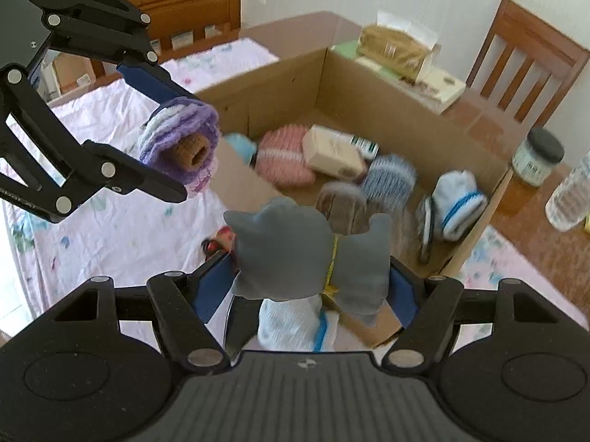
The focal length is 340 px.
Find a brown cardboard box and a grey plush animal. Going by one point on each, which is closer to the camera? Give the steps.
Brown cardboard box: pixel (322, 87), depth ≈ 46.9 cm
Grey plush animal: pixel (284, 243), depth ≈ 12.5 cm
Comparison: 12.5 < 46.9
Closer to the camera: grey plush animal
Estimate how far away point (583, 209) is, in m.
0.37
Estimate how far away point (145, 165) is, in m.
0.14
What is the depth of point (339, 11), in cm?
155.4
